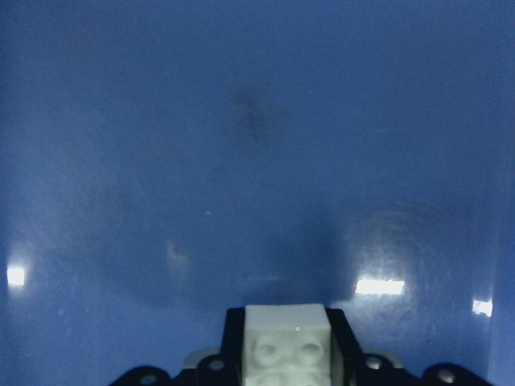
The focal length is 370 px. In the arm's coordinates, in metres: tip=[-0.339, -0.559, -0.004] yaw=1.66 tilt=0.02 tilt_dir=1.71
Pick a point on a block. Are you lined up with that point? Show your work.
Block: at (286, 338)
Where the gripper would land: (288, 328)
Offset right in the picture ≈ -0.003 m
Offset up in the picture ≈ 0.009 m, after correcting for the viewing angle (in raw pixels, the point is below the landing spot)
Picture right, in the arm's axes = (cos(yaw), sin(yaw)) = (cos(1.66), sin(1.66)) = (-0.089, 0.996)
Picture up, in the arm's axes = (-sin(yaw), cos(yaw)) = (-0.996, -0.089)
Move = offset right × picture right + offset up × picture up = -0.003 × (-0.089, 0.996) + 0.009 × (-0.996, -0.089) = (-0.009, -0.004) m
Target = tip + move = (-0.339, -0.559) + (-0.009, -0.004) = (-0.348, -0.563) m
Length of the move = √((-0.009)² + (-0.004)²) = 0.010 m
Lined up (within 0.02 m)? 0.010 < 0.02, so yes
